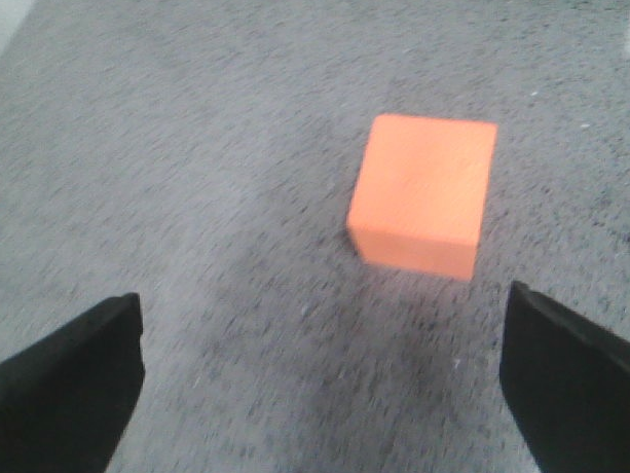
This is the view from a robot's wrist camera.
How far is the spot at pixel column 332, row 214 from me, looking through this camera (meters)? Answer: 0.308
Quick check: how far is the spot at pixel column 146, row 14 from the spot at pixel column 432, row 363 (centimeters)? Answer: 34.8
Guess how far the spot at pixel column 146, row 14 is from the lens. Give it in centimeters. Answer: 40.8
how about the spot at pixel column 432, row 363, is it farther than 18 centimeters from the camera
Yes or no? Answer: Yes
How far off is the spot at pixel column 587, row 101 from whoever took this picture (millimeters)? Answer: 292
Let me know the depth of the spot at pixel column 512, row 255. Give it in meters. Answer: 0.274
